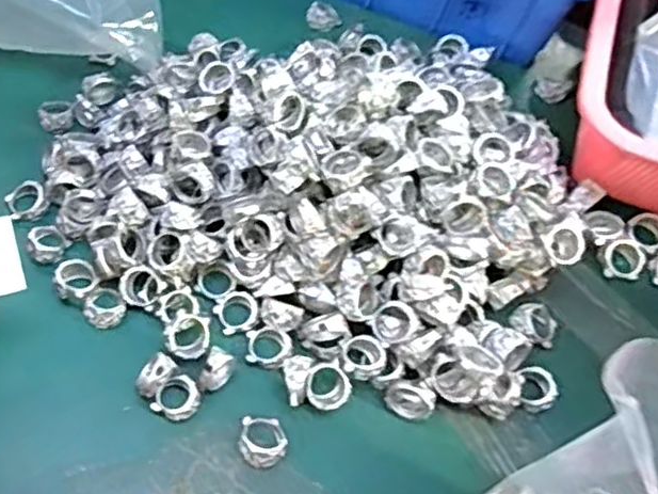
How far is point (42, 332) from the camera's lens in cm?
37.1

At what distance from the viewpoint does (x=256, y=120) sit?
413 mm

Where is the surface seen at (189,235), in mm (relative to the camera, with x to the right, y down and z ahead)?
(-81, -7, 383)

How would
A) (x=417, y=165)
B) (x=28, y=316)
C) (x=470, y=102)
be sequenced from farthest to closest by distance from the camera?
(x=470, y=102), (x=417, y=165), (x=28, y=316)

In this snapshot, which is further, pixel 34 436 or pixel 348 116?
pixel 348 116

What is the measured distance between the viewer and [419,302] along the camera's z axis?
0.391 meters

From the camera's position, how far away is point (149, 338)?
0.378m

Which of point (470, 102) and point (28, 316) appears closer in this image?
point (28, 316)

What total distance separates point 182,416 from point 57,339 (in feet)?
0.280

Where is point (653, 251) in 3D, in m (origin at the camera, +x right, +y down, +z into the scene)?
(0.197, 0.001, 0.491)

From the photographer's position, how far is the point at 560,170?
48.3cm

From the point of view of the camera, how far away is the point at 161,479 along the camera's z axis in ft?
1.131

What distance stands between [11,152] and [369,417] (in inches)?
11.68

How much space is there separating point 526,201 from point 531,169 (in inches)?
1.18

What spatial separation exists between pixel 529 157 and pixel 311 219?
0.161 m

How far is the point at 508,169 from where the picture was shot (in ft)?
1.467

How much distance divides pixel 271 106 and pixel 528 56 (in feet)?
0.820

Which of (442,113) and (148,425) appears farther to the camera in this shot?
(442,113)

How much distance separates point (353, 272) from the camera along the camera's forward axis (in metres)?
0.402

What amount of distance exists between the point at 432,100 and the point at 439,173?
1.74 inches

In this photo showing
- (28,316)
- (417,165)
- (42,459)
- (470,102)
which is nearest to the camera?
(42,459)

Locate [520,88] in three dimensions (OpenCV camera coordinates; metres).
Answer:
(0.140, -0.123, 0.564)

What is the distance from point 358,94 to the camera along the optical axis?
42.3cm
